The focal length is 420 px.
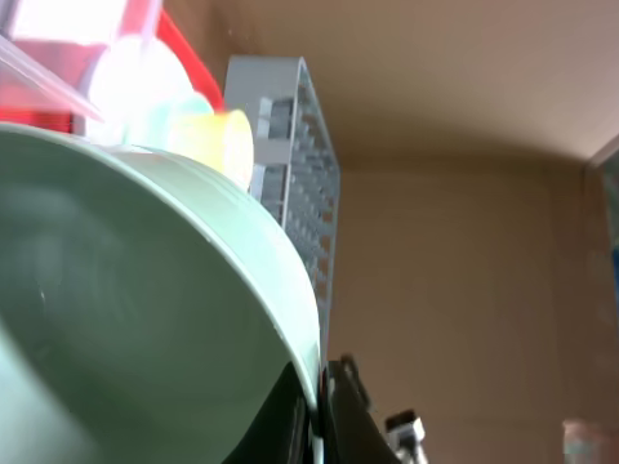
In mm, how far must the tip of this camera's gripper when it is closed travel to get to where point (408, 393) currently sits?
946

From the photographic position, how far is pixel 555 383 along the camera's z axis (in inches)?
35.99

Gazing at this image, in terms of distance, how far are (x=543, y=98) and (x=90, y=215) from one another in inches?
33.60

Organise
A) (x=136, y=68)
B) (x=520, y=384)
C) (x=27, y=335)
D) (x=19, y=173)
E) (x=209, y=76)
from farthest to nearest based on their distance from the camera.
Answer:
(x=520, y=384), (x=209, y=76), (x=136, y=68), (x=27, y=335), (x=19, y=173)

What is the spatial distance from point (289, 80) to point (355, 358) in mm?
676

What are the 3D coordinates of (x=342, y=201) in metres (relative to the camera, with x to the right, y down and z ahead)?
(0.086, -0.079, 1.092)

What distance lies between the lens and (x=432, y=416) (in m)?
0.932

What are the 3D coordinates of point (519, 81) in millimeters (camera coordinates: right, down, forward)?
(375, -269, 737)

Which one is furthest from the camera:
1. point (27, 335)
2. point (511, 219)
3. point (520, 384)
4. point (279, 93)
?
point (511, 219)

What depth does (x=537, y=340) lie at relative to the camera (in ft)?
3.081

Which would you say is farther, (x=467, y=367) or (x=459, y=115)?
(x=467, y=367)

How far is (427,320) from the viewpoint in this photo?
98.4 cm

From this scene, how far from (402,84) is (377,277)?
458mm

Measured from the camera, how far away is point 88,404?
5.23 inches

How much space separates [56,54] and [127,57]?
40 mm

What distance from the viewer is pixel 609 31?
608 mm

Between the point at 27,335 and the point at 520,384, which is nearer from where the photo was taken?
the point at 27,335

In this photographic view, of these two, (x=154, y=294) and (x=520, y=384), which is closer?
(x=154, y=294)

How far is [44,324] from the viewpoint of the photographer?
128mm

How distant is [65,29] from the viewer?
21.9cm

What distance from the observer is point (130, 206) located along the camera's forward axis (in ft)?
0.382

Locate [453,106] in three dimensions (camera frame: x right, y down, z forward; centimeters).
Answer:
(28.9, -25.2, 83.2)

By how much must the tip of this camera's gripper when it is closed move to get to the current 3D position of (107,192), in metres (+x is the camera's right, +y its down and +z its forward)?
(-0.055, -0.045, 0.018)

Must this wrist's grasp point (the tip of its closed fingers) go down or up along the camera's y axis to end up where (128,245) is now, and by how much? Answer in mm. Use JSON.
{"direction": "up", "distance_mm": 30}

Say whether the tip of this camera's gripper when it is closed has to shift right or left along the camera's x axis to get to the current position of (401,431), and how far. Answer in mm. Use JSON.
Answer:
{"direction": "right", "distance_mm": 114}

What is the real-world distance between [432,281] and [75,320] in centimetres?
95.4

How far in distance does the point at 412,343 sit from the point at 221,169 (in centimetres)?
77.2
